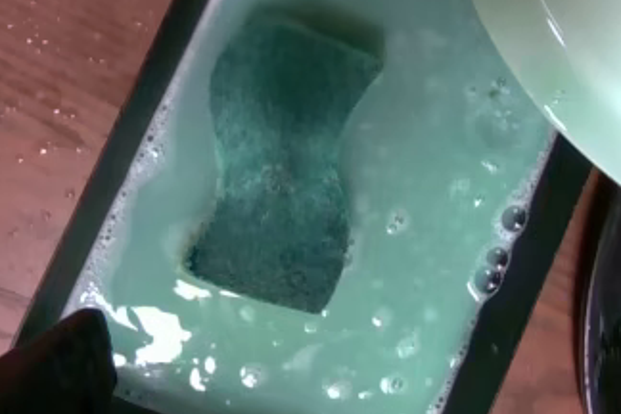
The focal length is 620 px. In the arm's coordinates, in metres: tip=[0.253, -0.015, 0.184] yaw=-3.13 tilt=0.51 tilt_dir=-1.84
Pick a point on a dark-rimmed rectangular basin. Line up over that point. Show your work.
Dark-rimmed rectangular basin: at (154, 144)
Where the gripper would land: (288, 213)
Error right in the image ≈ -0.059 m
Error up in the image ≈ 0.030 m
Image right, in the arm's axes = (cos(yaw), sin(yaw)) = (cos(-3.13), sin(-3.13)) = (-1.000, -0.012)
Image up, in the arm's axes = (-sin(yaw), cos(yaw)) = (0.012, -1.000)
Move = error right × image right + error up × image up = -0.059 × (-1.000, -0.012) + 0.030 × (0.012, -1.000) = (0.059, -0.029) m
Goal = tip + move = (0.253, -0.015) + (0.059, -0.029) = (0.312, -0.044) m
Distance to move = √(0.059² + (-0.029)²) = 0.066 m
Already lined up (within 0.02 m)? 0.066 ≥ 0.02, so no
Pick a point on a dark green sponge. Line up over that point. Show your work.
Dark green sponge: at (286, 163)
Where the gripper would land: (288, 213)
Error right in the image ≈ -0.002 m
Error up in the image ≈ 0.022 m
Image right, in the arm's axes = (cos(yaw), sin(yaw)) = (cos(-3.13), sin(-3.13)) = (-1.000, -0.012)
Image up, in the arm's axes = (-sin(yaw), cos(yaw)) = (0.012, -1.000)
Move = error right × image right + error up × image up = -0.002 × (-1.000, -0.012) + 0.022 × (0.012, -1.000) = (0.002, -0.022) m
Goal = tip + move = (0.253, -0.015) + (0.002, -0.022) = (0.255, -0.037) m
Distance to move = √(0.002² + (-0.022)²) = 0.022 m
Already lined up (within 0.02 m)? 0.022 ≥ 0.02, so no
